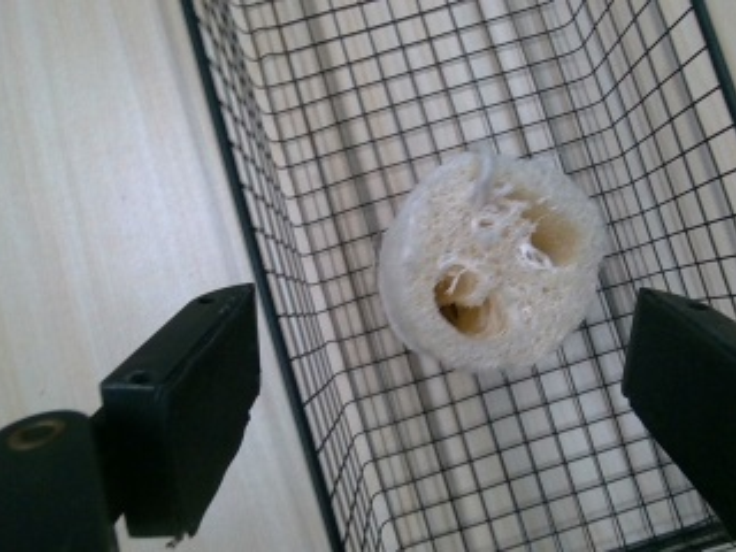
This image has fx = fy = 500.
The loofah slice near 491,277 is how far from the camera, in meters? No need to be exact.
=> 0.14
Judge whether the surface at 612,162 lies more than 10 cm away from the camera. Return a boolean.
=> true
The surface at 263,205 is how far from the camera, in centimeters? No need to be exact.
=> 22
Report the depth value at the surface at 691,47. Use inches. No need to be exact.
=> 9
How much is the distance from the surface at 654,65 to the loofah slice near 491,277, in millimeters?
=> 156
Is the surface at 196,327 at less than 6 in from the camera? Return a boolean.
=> true
